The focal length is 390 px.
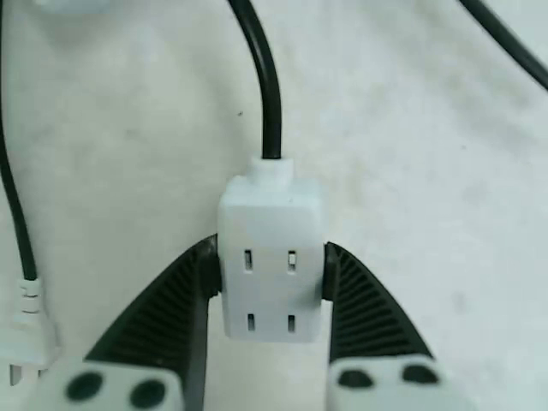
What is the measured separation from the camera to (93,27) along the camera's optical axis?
11.9cm

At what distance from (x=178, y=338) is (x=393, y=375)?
0.154 ft

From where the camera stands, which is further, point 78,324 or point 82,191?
point 78,324

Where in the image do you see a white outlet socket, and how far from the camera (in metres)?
(270, 214), 0.113 metres

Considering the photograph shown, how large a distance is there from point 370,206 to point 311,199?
0.105 ft

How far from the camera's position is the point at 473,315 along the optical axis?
0.488 feet

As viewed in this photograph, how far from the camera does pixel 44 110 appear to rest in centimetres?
13.0

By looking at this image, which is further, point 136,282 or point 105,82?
point 136,282

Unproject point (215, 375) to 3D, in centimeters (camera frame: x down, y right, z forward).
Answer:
(7.4, -2.9, 16.9)

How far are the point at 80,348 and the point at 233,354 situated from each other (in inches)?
2.63

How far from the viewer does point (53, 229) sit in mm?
147

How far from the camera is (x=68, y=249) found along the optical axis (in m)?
0.15

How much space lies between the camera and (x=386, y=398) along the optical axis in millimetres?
70

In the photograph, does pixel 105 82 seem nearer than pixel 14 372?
Yes

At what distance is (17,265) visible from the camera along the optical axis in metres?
0.15

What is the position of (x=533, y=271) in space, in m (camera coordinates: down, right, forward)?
(0.024, 0.091, 0.140)

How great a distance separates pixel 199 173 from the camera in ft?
0.44

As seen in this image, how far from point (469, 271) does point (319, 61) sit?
0.09 m
